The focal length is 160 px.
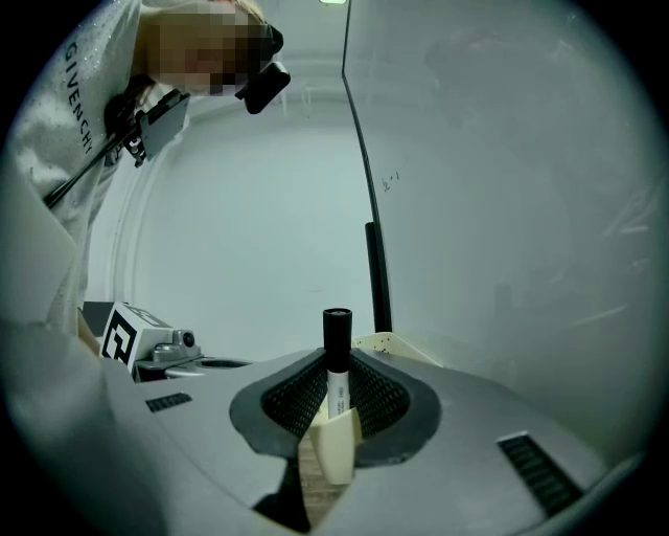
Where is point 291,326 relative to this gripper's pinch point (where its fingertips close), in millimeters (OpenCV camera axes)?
(-355, 438, 1115)

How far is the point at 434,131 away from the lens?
0.086 metres

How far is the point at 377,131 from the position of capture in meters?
0.185

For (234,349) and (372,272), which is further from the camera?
(234,349)

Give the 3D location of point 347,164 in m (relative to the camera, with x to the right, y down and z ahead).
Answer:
(0.137, -1.147, 1.614)

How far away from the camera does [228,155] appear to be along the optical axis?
1.518 m

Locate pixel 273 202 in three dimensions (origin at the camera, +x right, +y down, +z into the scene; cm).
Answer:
(-60.7, -62.0, 142.7)

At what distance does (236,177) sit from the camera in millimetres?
1458

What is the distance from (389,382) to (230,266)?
1541 mm

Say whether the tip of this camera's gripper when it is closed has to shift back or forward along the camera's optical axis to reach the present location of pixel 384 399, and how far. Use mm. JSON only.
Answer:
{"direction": "back", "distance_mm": 44}

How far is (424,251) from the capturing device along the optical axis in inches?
4.99

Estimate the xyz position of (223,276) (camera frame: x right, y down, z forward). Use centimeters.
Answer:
(-100.2, 9.7, 123.9)

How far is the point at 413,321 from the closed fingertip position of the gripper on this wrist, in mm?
98

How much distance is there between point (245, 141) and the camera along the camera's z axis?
5.199 feet

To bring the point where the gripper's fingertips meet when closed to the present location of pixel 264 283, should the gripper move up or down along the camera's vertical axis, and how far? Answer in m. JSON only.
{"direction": "down", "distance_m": 0.092}

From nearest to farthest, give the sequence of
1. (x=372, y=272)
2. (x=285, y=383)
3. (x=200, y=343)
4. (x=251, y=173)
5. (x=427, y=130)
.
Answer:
(x=285, y=383) → (x=427, y=130) → (x=372, y=272) → (x=200, y=343) → (x=251, y=173)

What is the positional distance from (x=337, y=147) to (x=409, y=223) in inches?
81.89

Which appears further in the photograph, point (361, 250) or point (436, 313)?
point (361, 250)

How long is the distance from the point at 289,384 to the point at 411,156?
7.65 inches

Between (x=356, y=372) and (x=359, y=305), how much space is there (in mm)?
1249

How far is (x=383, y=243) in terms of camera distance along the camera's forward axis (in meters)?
0.225

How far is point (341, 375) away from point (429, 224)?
0.440 ft

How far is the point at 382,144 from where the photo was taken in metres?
0.182

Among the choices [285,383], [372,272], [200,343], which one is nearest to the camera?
[285,383]

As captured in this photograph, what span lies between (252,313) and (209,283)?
51.1cm

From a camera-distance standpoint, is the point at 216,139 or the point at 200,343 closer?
the point at 200,343

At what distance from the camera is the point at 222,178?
1.441 meters
